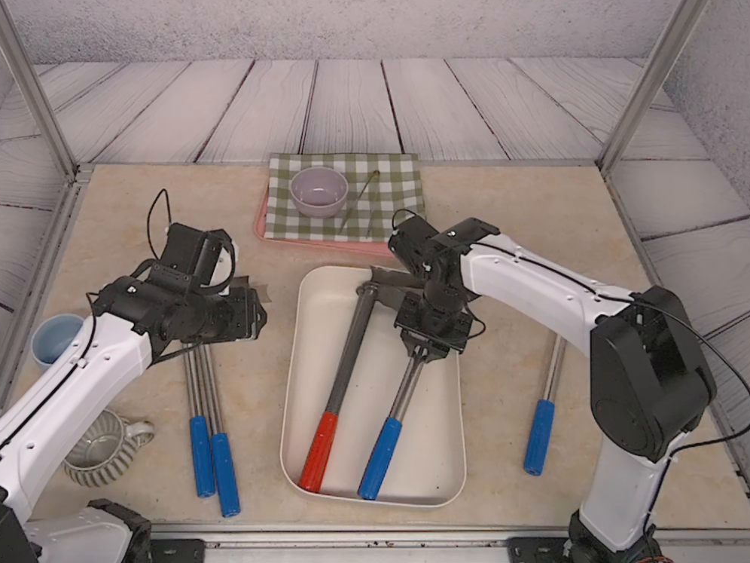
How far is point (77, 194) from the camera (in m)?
1.22
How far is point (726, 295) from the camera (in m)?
0.93
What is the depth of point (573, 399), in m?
0.90
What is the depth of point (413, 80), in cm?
111.7
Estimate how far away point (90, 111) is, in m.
1.16
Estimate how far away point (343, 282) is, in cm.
97.1
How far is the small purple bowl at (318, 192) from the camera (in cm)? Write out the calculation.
Edges: (290, 192), (345, 192)
Physical size ≈ 11.0 cm
Size in the image = 345 - 290 = 55 px
Focal length ≈ 570 px
Depth = focal length · physical size / size in the image = 570 · 11.0 / 55 = 114.0 cm
